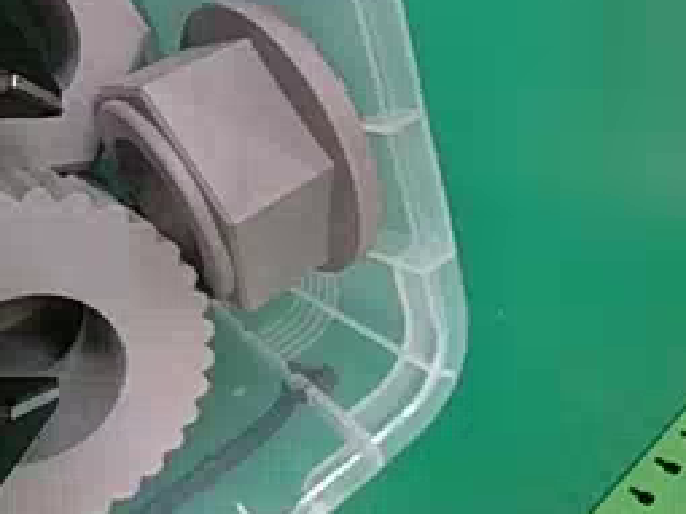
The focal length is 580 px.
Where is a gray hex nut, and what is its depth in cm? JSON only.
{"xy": [208, 95], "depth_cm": 16.1}
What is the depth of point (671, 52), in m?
0.485
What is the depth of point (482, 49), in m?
0.371
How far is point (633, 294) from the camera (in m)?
0.547
